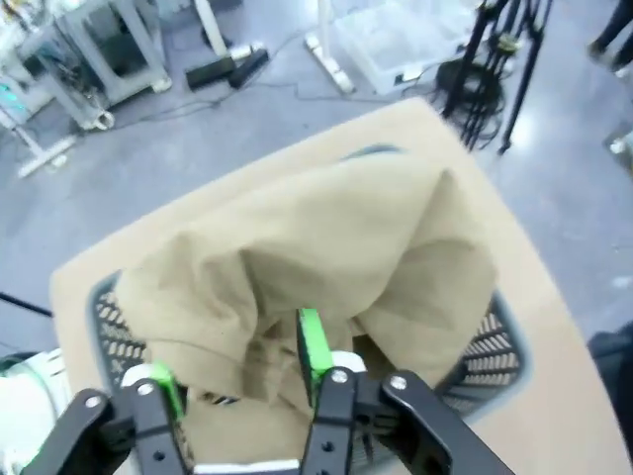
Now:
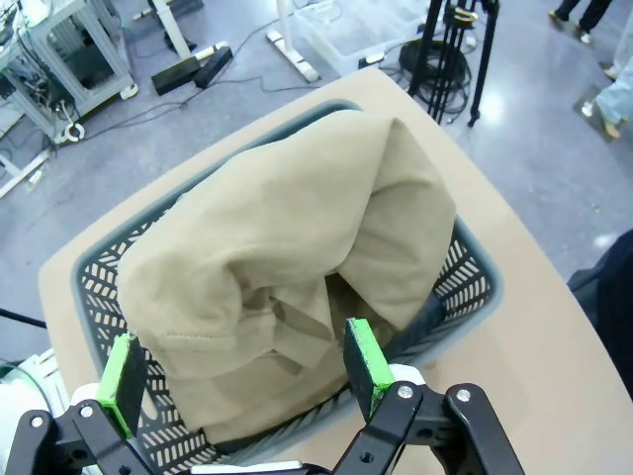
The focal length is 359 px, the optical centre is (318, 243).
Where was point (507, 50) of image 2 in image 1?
[544, 79]
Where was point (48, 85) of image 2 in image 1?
[81, 70]
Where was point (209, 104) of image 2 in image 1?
[242, 106]
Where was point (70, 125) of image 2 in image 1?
[100, 113]
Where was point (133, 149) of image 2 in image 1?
[161, 144]
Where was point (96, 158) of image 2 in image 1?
[123, 149]
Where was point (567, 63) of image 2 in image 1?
[601, 97]
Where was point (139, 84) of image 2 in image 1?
[173, 78]
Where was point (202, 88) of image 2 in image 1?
[236, 89]
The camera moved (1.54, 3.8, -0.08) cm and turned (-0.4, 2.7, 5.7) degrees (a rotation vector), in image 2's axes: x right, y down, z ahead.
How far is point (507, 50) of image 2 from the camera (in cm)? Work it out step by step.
Match in image 1: (544, 79)
Lens distortion: too large to triangulate
Depth ≈ 150.9 cm
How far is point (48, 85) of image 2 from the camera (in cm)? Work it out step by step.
Match in image 1: (81, 70)
Lens distortion: too large to triangulate
Depth ≈ 127.8 cm
